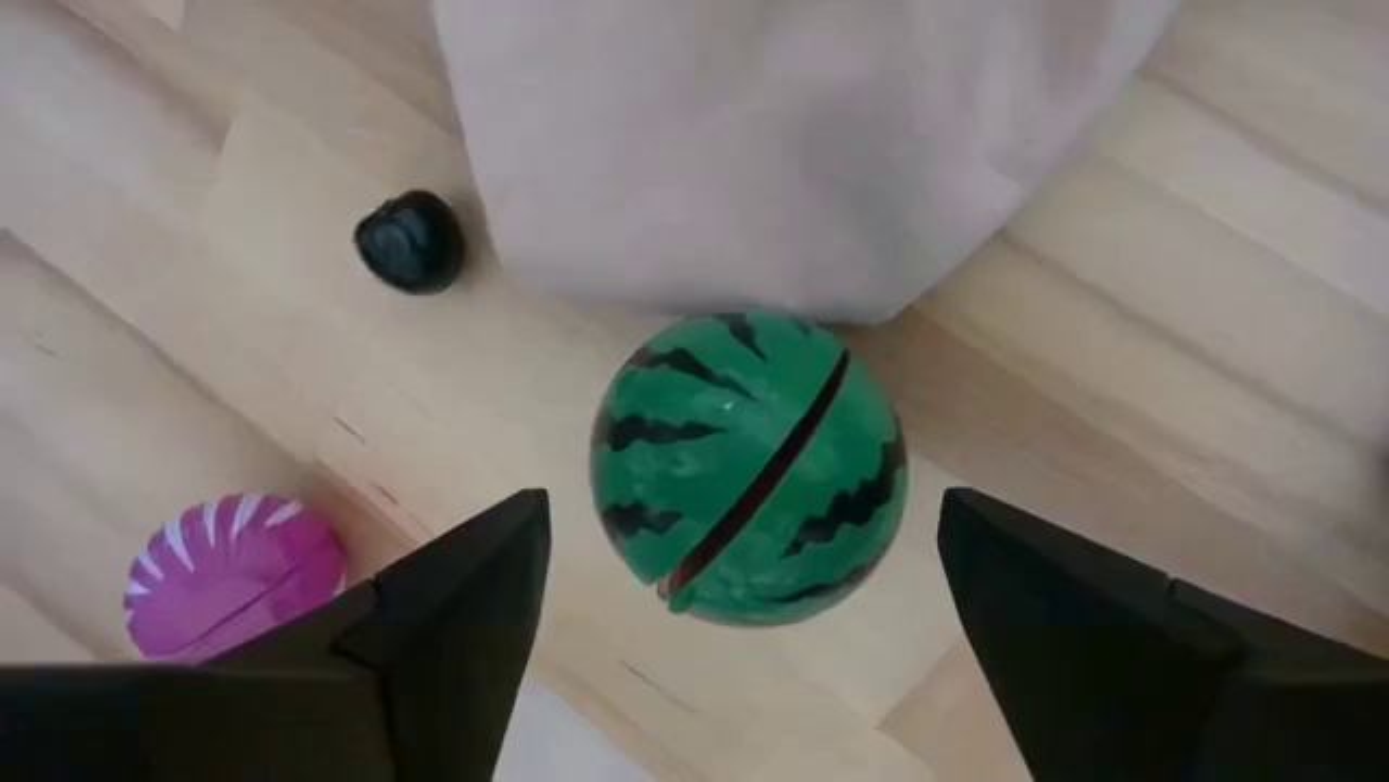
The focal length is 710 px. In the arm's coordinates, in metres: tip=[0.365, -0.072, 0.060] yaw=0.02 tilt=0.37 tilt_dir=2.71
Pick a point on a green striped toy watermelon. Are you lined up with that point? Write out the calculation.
Green striped toy watermelon: pixel (749, 448)
Spot straight below the gripper: (774, 491)
Offset right in the picture ≈ -0.005 m
Offset up in the picture ≈ 0.007 m
Picture right, in the arm's axes = (cos(yaw), sin(yaw)) = (cos(0.02), sin(0.02)) = (1.000, 0.020)
Picture up, in the arm's axes = (-sin(yaw), cos(yaw)) = (-0.020, 1.000)
Move = offset right · picture right + offset up · picture up = -0.005 · (1.000, 0.020) + 0.007 · (-0.020, 1.000) = (-0.005, 0.007) m
Goal = tip + move = (0.365, -0.072) + (-0.005, 0.007) = (0.360, -0.065) m
Length of the move = √((-0.005)² + 0.007²) = 0.009 m
Lined up (within 0.02 m)? 0.009 < 0.02, so yes
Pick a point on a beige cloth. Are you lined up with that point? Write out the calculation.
Beige cloth: pixel (745, 153)
Spot straight below the gripper: (774, 491)
Offset right in the picture ≈ -0.015 m
Offset up in the picture ≈ 0.059 m
Picture right, in the arm's axes = (cos(yaw), sin(yaw)) = (cos(0.02), sin(0.02)) = (1.000, 0.020)
Picture up, in the arm's axes = (-sin(yaw), cos(yaw)) = (-0.020, 1.000)
Move = offset right · picture right + offset up · picture up = -0.015 · (1.000, 0.020) + 0.059 · (-0.020, 1.000) = (-0.016, 0.059) m
Goal = tip + move = (0.365, -0.072) + (-0.016, 0.059) = (0.349, -0.013) m
Length of the move = √((-0.016)² + 0.059²) = 0.061 m
Lined up (within 0.02 m)? 0.061 ≥ 0.02, so no
